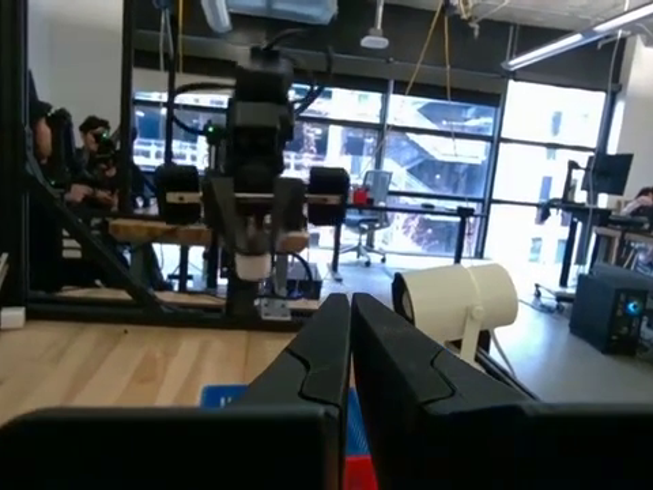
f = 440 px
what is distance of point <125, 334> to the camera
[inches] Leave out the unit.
26.5

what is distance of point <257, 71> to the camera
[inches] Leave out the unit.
17.4

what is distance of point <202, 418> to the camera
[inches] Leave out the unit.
1.4

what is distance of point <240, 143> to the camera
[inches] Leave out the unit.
16.7

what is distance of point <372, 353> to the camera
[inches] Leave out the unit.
3.3

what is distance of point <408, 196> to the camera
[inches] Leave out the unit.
174.4

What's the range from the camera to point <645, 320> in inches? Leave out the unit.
120.3

